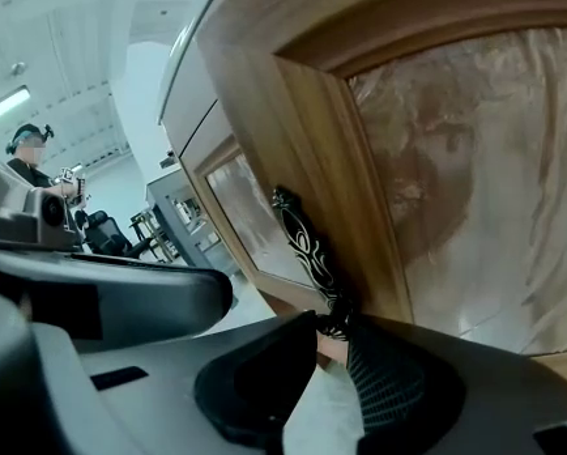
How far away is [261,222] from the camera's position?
238mm

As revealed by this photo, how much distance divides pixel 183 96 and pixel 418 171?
258mm

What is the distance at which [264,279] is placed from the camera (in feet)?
1.14

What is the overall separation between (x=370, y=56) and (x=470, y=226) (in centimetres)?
10.3

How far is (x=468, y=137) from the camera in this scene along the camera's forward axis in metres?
0.06

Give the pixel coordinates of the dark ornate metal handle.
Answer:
(302,246)

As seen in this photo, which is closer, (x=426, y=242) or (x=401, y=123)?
(x=401, y=123)

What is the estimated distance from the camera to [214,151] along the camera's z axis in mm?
214

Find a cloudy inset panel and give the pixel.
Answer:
(528, 187)

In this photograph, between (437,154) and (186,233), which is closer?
(437,154)

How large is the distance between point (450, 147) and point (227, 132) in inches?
6.91

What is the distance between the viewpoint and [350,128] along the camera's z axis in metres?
0.09

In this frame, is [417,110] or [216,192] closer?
[417,110]

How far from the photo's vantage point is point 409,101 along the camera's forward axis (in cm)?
6.4

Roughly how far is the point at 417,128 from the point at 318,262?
0.09 m

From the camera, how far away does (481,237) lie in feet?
0.23

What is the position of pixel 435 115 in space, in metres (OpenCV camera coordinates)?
(0.064, -0.049, 0.061)

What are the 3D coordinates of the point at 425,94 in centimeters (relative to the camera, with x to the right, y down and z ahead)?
(5.7, -5.7, 5.9)

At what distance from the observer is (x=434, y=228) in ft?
0.29
